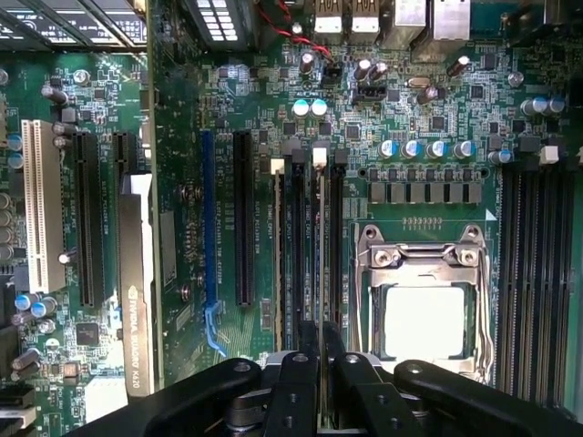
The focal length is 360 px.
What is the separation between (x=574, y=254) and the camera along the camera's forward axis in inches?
7.76

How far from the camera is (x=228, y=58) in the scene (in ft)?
0.614

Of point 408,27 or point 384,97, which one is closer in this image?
point 408,27

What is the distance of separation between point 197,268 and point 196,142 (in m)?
0.059

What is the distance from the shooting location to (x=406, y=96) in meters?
0.190

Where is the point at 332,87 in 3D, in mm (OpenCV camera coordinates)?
(22, -71, 189)

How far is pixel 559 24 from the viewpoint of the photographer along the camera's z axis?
167 millimetres

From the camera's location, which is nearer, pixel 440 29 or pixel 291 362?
pixel 291 362

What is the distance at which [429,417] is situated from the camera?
94mm

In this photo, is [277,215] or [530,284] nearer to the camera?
[277,215]

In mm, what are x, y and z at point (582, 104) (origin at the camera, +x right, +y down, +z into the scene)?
(158, -64, 193)

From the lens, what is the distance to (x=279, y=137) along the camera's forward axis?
190mm

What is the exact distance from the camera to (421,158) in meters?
0.192

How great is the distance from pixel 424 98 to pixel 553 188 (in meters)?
0.086

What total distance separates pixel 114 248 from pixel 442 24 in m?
0.195

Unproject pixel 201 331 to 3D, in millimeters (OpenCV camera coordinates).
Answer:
(-44, 54, 177)

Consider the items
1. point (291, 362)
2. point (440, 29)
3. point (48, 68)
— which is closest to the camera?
point (291, 362)

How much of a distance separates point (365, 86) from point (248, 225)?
0.093 metres

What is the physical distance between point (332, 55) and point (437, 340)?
16.2 cm

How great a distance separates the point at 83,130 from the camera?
0.616 feet

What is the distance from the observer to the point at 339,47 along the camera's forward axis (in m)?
0.186

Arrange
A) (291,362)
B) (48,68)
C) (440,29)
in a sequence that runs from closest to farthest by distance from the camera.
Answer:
(291,362), (440,29), (48,68)

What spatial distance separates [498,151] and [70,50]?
233 millimetres
